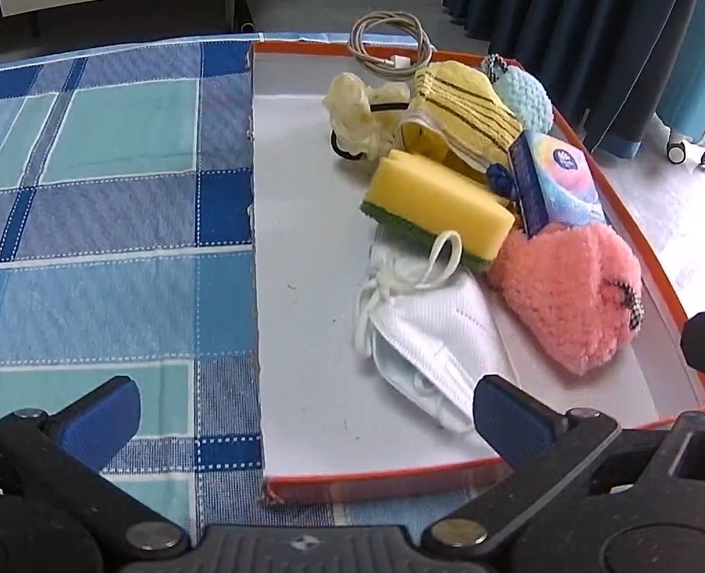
> Find the depth of the yellow sponge. I need it in millimetres. A rough figure will do. Answer in JSON.
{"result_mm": 233}
> Which has the larger distance to the camera, the surface at (576, 568) or the orange-rimmed tray near (310, 309)? Answer in JSON.
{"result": "orange-rimmed tray near (310, 309)"}
> From the camera, how far is the white face mask? I need it in millimetres. A rough figure will do. Answer in JSON.
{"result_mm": 229}
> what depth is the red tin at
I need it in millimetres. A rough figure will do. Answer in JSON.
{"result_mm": null}
> Give me the direct distance from the yellow striped knit near (462, 111) to the surface at (543, 238). I need it in millimetres. A rough figure will do. Answer in JSON.
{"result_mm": 97}
